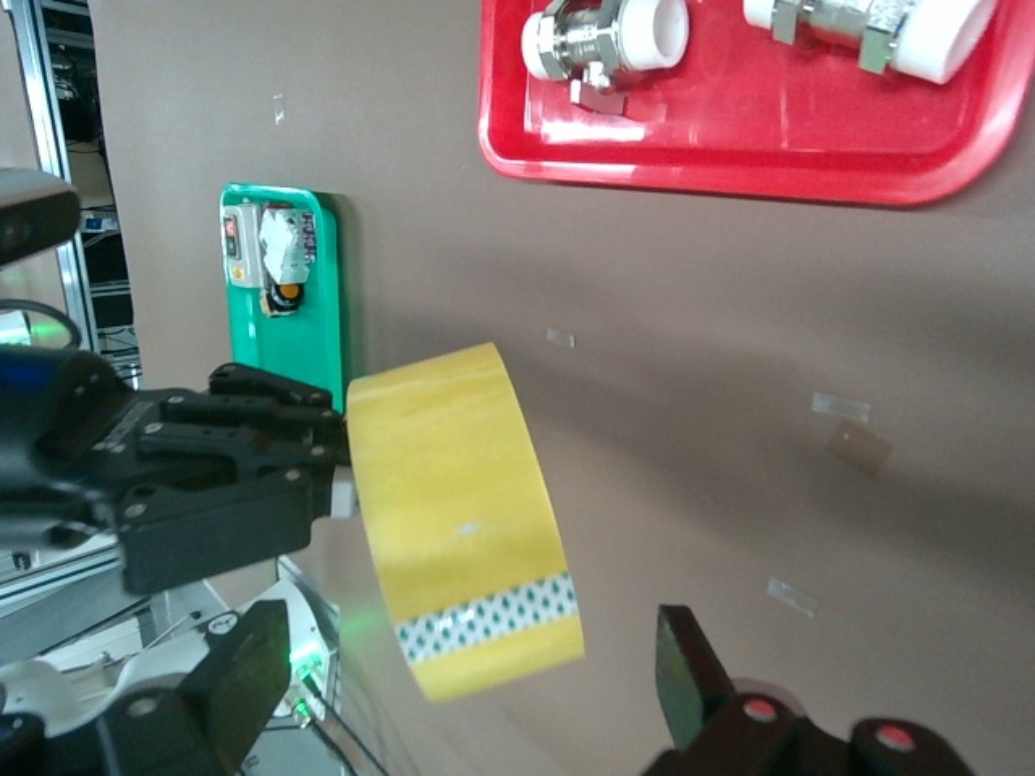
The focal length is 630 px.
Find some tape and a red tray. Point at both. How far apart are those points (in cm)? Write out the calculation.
Tape: at (458, 513), depth ≈ 19.8 cm
Red tray: at (756, 117), depth ≈ 35.5 cm
Offset in the image plane ≈ 24.8 cm
Depth offset = 35.5 - 19.8 = 15.7 cm
Total distance = sqrt(offset in the image plane^2 + depth offset^2) = sqrt(24.8^2 + 15.7^2) = 29.4 cm
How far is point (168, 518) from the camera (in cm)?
20.8
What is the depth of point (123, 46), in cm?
103.7
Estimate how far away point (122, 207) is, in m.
1.208
